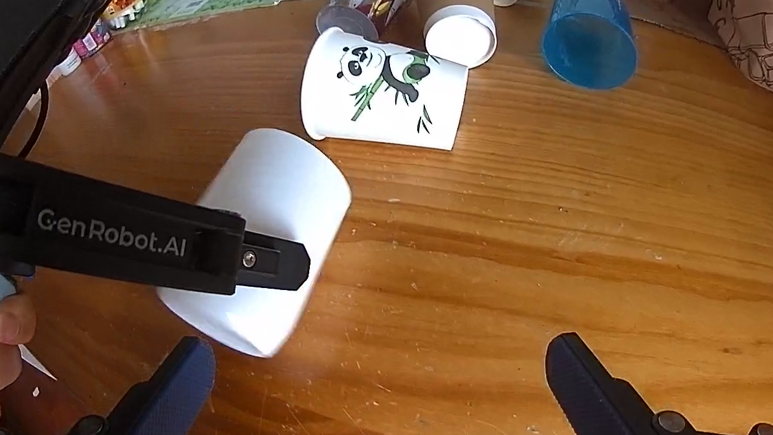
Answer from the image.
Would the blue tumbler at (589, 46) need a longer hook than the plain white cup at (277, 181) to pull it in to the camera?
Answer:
Yes.
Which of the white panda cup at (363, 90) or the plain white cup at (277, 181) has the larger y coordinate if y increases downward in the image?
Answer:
The plain white cup.
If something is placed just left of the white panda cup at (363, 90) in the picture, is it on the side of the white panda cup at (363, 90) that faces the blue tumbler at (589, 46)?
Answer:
No.
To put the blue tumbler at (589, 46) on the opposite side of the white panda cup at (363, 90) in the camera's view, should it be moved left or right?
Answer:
Left.
